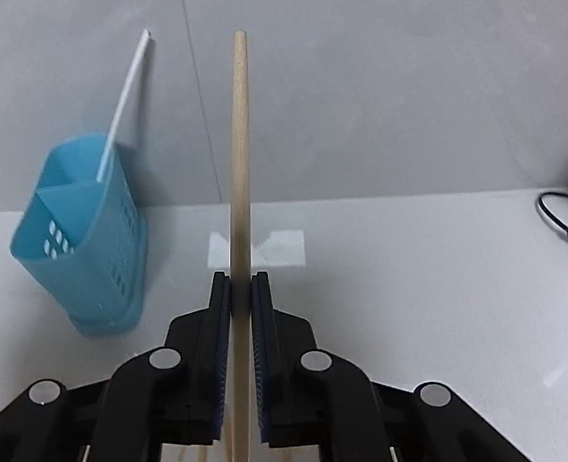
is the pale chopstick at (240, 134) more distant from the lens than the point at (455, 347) No
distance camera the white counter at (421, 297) 14.7 in
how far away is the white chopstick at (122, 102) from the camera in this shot 12.2 in
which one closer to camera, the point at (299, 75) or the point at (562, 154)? The point at (299, 75)
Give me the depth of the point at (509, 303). 14.1 in
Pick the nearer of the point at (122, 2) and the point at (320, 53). The point at (122, 2)
